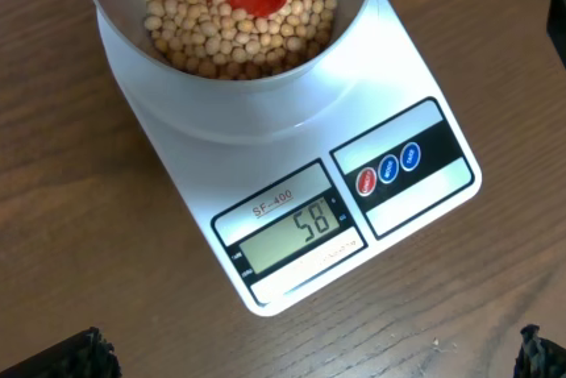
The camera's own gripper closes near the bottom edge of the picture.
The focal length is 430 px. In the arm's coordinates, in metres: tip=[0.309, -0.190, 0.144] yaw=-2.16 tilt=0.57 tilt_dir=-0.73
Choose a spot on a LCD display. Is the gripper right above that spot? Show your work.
LCD display: pixel (296, 231)
Going straight down, the gripper lands at: (292, 302)
Error right in the picture ≈ 0.001 m
Error up in the picture ≈ 0.038 m
Picture right, in the arm's axes = (cos(yaw), sin(yaw)) = (cos(-2.16), sin(-2.16)) = (-0.556, -0.831)
Picture up, in the arm's axes = (-sin(yaw), cos(yaw)) = (0.831, -0.556)
Move = error right × picture right + error up × picture up = 0.001 × (-0.556, -0.831) + 0.038 × (0.831, -0.556) = (0.031, -0.022) m
New position = tip + move = (0.309, -0.190) + (0.031, -0.022) = (0.340, -0.212) m
Distance to move = √(0.031² + (-0.022)²) = 0.038 m
Lined up (within 0.02 m)? 0.038 ≥ 0.02, so no
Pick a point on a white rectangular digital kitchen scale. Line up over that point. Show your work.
White rectangular digital kitchen scale: pixel (288, 158)
Going straight down, the gripper lands at: (292, 302)
Error right in the picture ≈ -0.004 m
Error up in the picture ≈ 0.076 m
Picture right, in the arm's axes = (cos(yaw), sin(yaw)) = (cos(-2.16), sin(-2.16)) = (-0.556, -0.831)
Picture up, in the arm's axes = (-sin(yaw), cos(yaw)) = (0.831, -0.556)
Move = error right × picture right + error up × picture up = -0.004 × (-0.556, -0.831) + 0.076 × (0.831, -0.556) = (0.065, -0.039) m
New position = tip + move = (0.309, -0.190) + (0.065, -0.039) = (0.374, -0.229) m
Distance to move = √(0.065² + (-0.039)²) = 0.076 m
Lined up before moving (within 0.02 m)? 0.076 ≥ 0.02, so no
